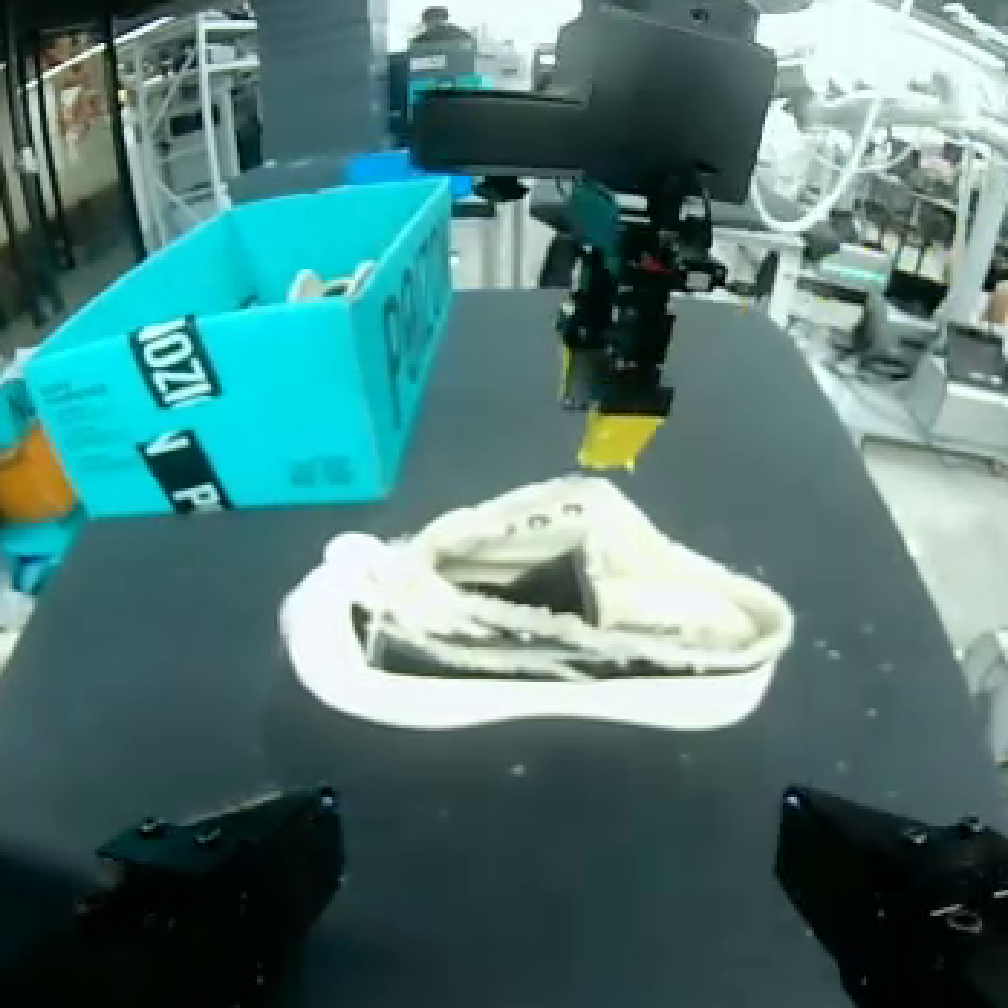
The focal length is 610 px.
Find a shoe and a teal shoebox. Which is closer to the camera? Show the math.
Shoe: at (544, 642), depth ~ 25.5 cm
Teal shoebox: at (189, 394), depth ~ 33.9 cm
Compare the depths: 25.5 < 33.9
Answer: shoe
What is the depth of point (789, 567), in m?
0.394
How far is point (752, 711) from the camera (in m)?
0.320
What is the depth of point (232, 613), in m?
0.355
